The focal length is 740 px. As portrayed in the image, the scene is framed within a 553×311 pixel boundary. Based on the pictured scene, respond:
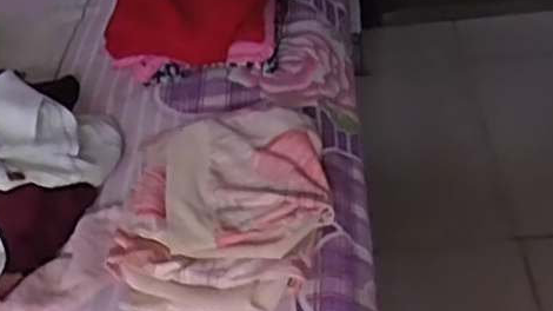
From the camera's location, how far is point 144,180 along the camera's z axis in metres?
0.749

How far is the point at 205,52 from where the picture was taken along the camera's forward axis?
889mm

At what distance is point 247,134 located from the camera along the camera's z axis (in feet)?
2.533

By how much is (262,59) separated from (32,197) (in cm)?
32.4

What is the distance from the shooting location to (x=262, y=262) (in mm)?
658

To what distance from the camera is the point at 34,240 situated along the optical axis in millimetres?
697

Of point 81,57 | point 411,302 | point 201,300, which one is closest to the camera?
point 201,300

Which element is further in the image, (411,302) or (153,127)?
(411,302)

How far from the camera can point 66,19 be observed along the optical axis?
42.34 inches

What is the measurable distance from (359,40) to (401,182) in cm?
39.5

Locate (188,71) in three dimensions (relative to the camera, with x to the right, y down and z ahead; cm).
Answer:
(-10.4, -10.1, 91.3)

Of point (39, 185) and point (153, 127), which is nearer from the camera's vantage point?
point (39, 185)

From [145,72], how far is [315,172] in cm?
29.0

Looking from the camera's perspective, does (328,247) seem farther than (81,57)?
No

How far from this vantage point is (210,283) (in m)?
0.660

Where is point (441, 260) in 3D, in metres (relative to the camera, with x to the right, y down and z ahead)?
(0.348, 0.221, 1.528)

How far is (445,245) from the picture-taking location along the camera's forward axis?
1.525 m

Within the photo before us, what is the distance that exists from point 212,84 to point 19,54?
11.05 inches

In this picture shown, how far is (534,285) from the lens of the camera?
153.2cm

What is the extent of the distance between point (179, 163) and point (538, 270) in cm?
102.6

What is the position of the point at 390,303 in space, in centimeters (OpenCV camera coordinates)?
(24.7, 32.1, 158.4)

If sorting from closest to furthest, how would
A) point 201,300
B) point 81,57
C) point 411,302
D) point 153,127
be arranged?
point 201,300
point 153,127
point 81,57
point 411,302
